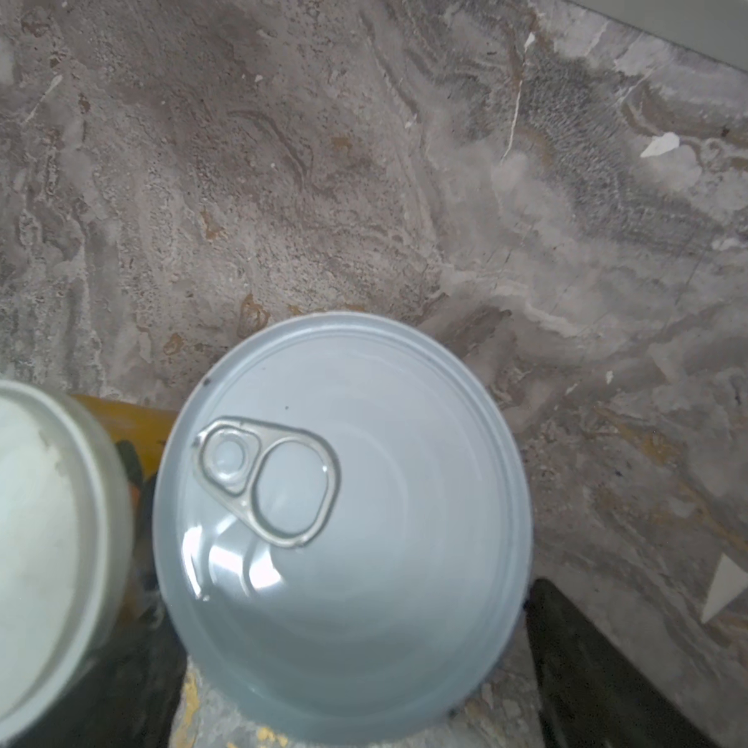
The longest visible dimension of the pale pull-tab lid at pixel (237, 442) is 1.2 inches.
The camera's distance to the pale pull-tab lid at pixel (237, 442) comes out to 3.5 inches.
